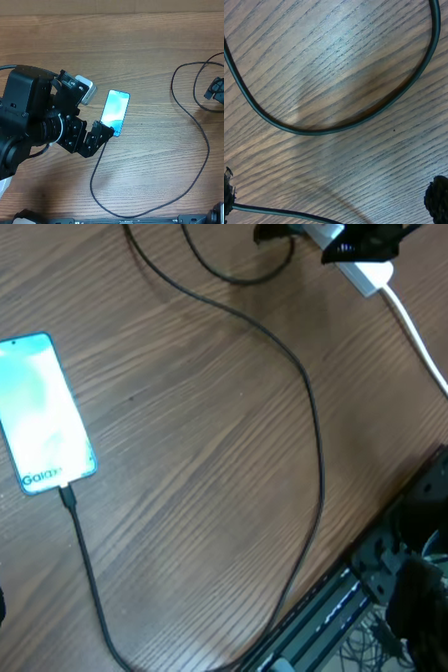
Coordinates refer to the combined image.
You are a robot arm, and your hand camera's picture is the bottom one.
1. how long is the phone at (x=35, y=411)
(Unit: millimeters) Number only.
160
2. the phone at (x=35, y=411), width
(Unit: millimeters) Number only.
74
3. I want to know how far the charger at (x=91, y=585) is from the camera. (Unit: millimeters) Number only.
389
